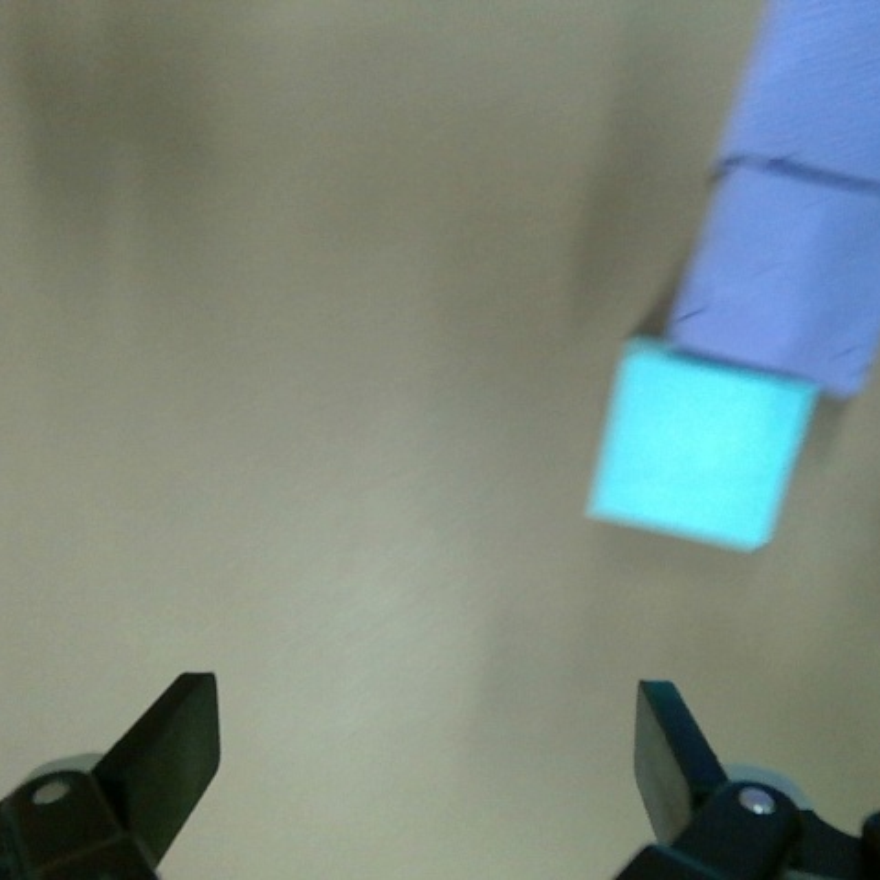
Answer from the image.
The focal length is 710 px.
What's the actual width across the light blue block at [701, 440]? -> 6.4 centimetres
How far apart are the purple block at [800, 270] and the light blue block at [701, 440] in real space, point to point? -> That's roughly 6.2 centimetres.
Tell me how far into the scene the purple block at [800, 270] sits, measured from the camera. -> About 22.4 centimetres from the camera.
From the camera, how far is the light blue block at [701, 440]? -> The depth is 24.2 centimetres.
